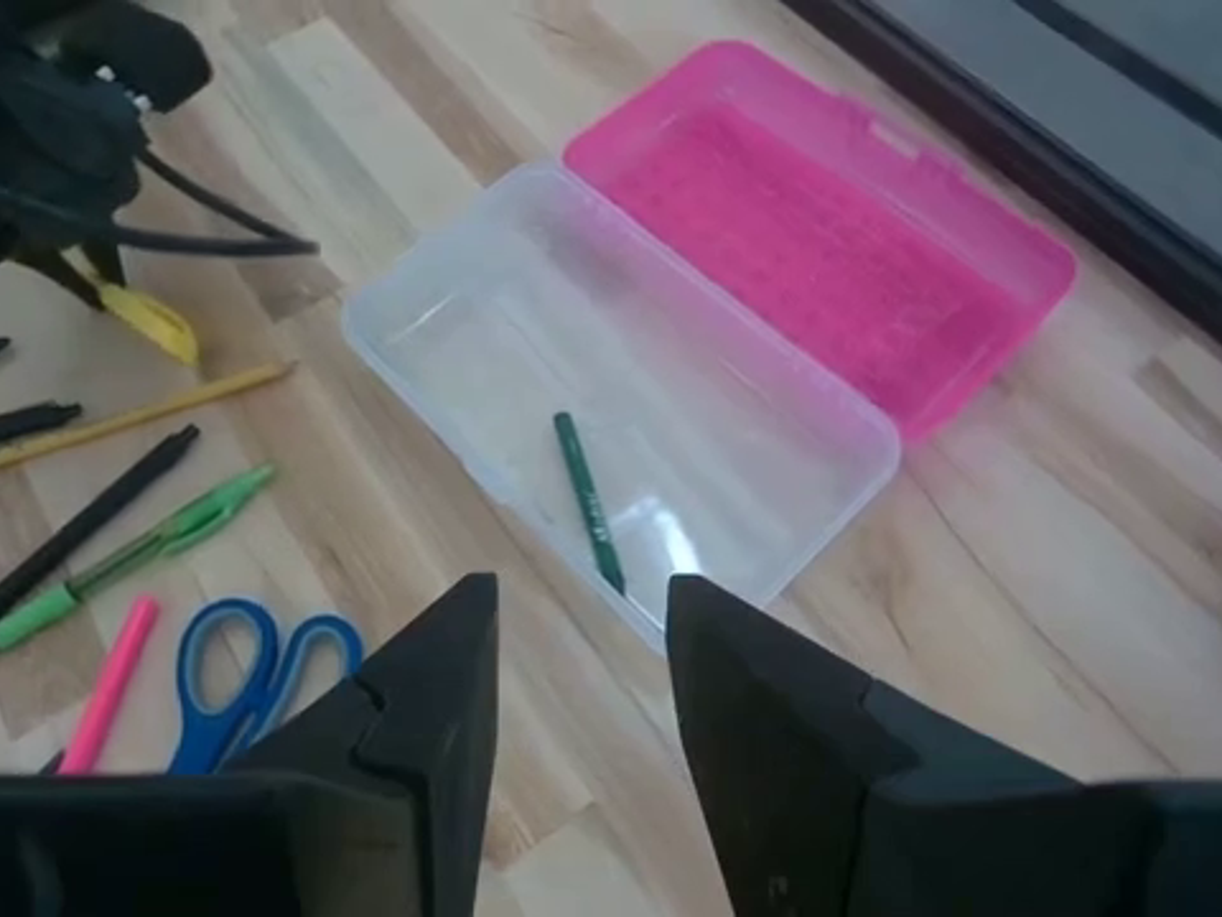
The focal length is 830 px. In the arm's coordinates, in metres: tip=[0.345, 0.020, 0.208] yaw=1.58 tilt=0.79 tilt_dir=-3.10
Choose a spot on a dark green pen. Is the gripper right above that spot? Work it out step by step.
Dark green pen: at (581, 475)
Spot straight below the gripper: (554, 762)
Gap right in the image ≈ 0.013 m
Gap up in the image ≈ 0.117 m
Image right, in the arm's axes = (cos(yaw), sin(yaw)) = (cos(1.58), sin(1.58)) = (-0.009, 1.000)
Image up, in the arm's axes = (-sin(yaw), cos(yaw)) = (-1.000, -0.009)
Move = gap right · image right + gap up · image up = 0.013 · (-0.009, 1.000) + 0.117 · (-1.000, -0.009) = (-0.117, 0.012) m
Goal = tip + move = (0.345, 0.020) + (-0.117, 0.012) = (0.228, 0.032) m
Length of the move = √((-0.117)² + 0.012²) = 0.118 m
Lined up (within 0.02 m)? 0.118 ≥ 0.02, so no
